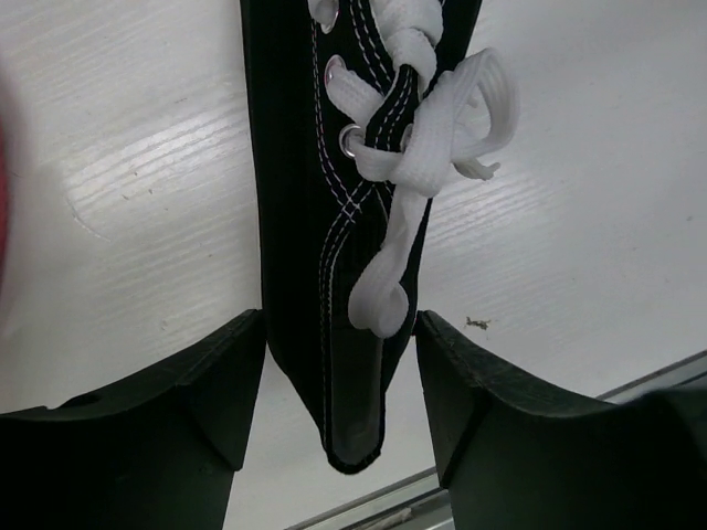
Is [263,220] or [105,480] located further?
[263,220]

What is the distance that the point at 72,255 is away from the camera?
0.178 m

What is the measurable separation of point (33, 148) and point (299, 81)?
0.116 m

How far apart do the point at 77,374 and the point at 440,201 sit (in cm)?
18.0

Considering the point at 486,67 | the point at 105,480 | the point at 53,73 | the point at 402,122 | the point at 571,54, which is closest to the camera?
the point at 105,480

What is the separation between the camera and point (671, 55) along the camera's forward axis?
0.184m

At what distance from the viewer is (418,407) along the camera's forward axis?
0.221 meters

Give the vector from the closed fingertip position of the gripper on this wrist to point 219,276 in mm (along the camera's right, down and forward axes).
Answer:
(-54, -14, 39)

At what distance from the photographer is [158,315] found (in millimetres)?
190

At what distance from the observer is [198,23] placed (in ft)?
0.524

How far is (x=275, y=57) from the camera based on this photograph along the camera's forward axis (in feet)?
0.433

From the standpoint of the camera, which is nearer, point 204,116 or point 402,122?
point 402,122

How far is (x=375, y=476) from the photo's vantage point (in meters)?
0.230

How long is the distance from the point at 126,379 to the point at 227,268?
10.3cm

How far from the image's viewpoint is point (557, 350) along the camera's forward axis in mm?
221

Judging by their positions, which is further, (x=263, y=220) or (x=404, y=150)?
(x=263, y=220)

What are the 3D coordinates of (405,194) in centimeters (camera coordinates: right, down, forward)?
(1.2, -1.8, 10.5)

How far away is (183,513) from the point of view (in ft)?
0.267

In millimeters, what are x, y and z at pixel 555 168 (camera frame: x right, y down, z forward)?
(89, -46, 192)

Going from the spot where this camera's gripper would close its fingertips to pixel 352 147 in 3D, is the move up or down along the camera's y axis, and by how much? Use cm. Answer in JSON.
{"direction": "up", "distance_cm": 4.7}

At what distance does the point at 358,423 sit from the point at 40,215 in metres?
0.151

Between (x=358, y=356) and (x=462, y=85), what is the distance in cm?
8.1

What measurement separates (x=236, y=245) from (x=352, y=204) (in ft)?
0.278

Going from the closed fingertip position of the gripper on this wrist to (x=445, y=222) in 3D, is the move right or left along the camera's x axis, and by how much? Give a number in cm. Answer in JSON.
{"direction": "right", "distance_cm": 4.6}

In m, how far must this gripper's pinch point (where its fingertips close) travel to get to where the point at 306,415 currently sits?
0.087

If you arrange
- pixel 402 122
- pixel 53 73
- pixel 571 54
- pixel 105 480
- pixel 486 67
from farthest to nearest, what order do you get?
pixel 571 54 → pixel 53 73 → pixel 486 67 → pixel 402 122 → pixel 105 480

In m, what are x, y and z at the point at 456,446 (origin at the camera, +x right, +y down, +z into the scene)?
(0.021, 0.036, 0.089)
